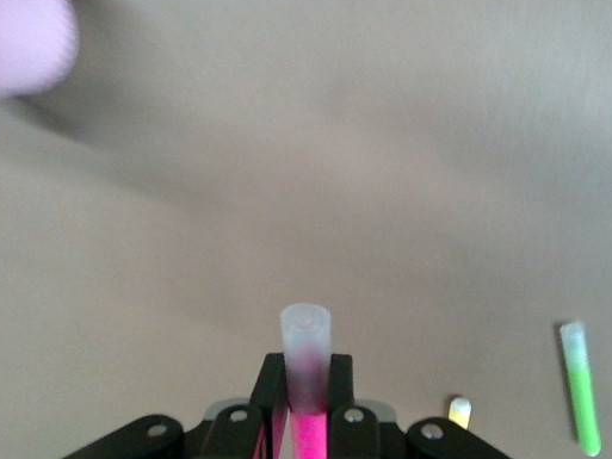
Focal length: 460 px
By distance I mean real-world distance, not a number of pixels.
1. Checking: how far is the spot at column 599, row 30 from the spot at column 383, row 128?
~12.8 cm
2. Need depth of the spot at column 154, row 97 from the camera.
~27.6 cm
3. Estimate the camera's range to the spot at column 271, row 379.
~14.3 cm
